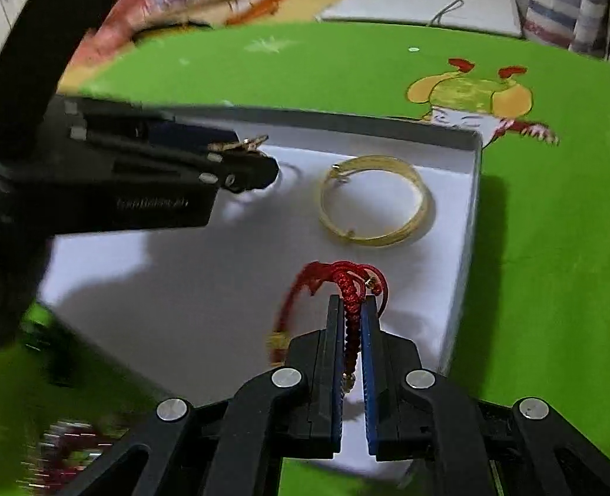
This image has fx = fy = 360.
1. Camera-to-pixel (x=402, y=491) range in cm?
11.3 cm
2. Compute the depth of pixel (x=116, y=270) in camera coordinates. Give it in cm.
20.5 cm
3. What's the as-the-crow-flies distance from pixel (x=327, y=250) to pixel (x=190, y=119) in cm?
15.6 cm
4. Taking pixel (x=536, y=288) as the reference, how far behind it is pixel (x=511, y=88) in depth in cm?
9.6 cm
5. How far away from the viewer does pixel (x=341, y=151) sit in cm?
21.7 cm
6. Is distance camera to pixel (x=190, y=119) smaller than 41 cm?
Yep
